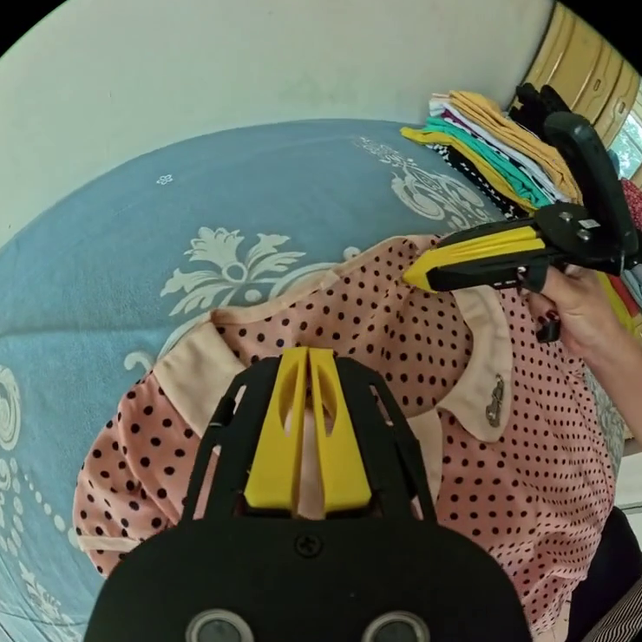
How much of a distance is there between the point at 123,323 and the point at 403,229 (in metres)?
0.357

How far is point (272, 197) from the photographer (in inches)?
12.05

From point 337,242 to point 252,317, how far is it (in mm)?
141

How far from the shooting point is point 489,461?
0.181 m

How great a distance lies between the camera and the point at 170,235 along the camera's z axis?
248mm

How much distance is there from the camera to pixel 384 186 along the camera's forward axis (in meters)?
0.377

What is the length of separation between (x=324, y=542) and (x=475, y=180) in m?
0.729

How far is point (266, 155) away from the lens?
0.361 metres

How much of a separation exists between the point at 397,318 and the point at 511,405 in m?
0.172

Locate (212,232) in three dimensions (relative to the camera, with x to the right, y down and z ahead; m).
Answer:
(-0.123, -0.105, 0.259)

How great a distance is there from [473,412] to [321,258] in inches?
8.79

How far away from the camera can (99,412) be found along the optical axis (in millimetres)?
148

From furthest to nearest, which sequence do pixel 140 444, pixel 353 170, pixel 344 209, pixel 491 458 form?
pixel 353 170 → pixel 344 209 → pixel 491 458 → pixel 140 444

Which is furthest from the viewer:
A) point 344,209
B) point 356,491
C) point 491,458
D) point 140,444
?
point 344,209

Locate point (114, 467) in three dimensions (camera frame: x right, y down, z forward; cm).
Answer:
(-15.7, 10.4, 12.0)

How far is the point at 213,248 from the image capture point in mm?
248

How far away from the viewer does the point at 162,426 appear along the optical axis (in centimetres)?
14.8

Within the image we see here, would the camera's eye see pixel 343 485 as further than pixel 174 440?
No

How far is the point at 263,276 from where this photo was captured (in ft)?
0.793

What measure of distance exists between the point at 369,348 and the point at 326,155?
1.218 feet

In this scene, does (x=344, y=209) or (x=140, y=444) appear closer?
(x=140, y=444)

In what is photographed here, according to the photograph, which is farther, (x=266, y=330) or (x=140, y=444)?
(x=266, y=330)

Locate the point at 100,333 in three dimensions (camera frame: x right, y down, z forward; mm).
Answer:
(-216, 3, 180)
